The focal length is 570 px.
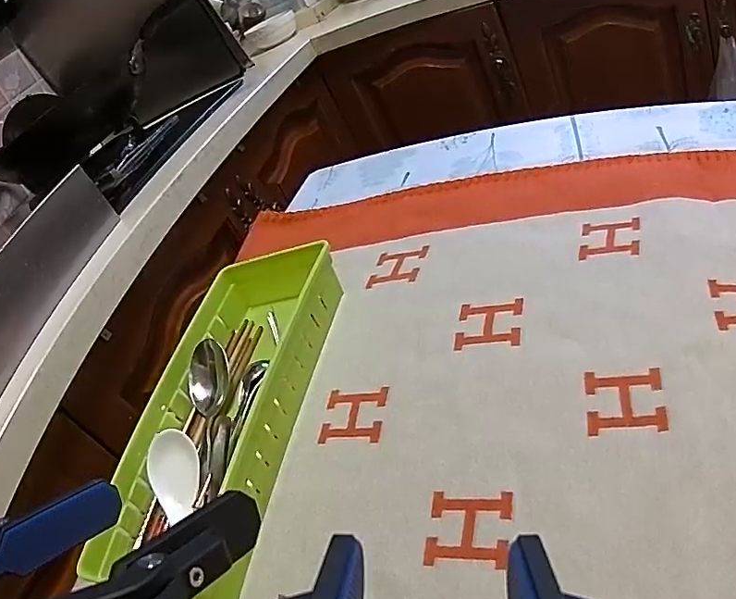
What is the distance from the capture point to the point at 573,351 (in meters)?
0.332

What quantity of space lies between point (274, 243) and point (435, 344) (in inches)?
10.45

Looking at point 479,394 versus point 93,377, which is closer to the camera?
point 479,394

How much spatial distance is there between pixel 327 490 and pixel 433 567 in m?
0.091

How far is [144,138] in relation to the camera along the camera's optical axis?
87.9cm

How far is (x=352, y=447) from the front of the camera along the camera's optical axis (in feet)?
1.148

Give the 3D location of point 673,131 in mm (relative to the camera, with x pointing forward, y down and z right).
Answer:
(484, -179, 292)

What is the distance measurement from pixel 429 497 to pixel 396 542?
1.24 inches

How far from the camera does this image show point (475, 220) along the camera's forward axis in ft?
1.567

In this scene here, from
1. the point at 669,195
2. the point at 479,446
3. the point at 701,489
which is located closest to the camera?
the point at 701,489

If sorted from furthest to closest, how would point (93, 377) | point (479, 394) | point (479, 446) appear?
point (93, 377) → point (479, 394) → point (479, 446)

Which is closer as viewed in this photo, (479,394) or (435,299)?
(479,394)

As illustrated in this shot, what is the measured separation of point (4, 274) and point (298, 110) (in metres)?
0.621

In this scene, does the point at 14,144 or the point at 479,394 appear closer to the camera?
the point at 479,394

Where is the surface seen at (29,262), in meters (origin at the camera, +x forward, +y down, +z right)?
(0.515, -0.054, -0.354)

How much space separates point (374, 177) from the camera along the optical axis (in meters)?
0.638

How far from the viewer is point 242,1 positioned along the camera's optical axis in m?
1.146

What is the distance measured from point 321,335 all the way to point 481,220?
0.167m

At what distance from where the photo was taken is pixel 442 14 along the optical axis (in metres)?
0.924

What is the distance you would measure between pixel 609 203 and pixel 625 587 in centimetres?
30.9

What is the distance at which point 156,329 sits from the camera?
620 mm

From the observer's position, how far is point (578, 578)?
22.9 cm

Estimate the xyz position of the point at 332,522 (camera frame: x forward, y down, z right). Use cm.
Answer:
(31.4, 13.0, -2.3)
